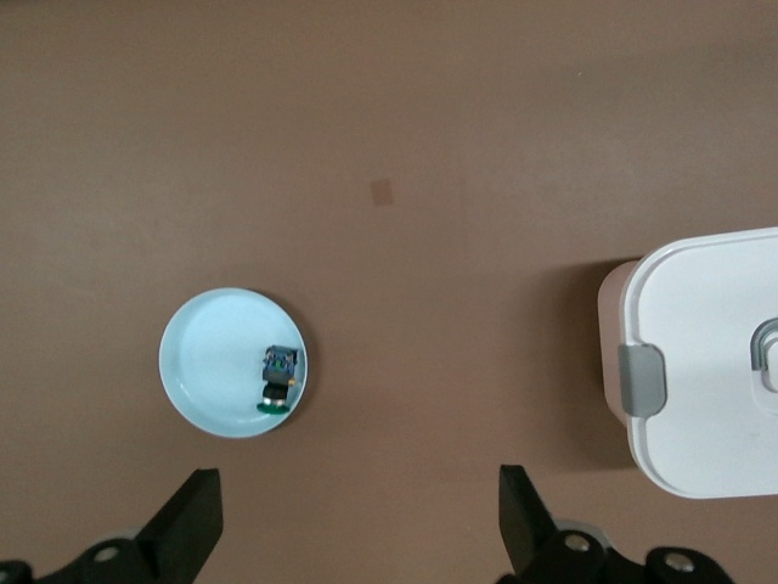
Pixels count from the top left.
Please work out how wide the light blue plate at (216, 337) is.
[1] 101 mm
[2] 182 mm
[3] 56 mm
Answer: 2
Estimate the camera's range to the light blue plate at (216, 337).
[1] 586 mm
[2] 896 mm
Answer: 1
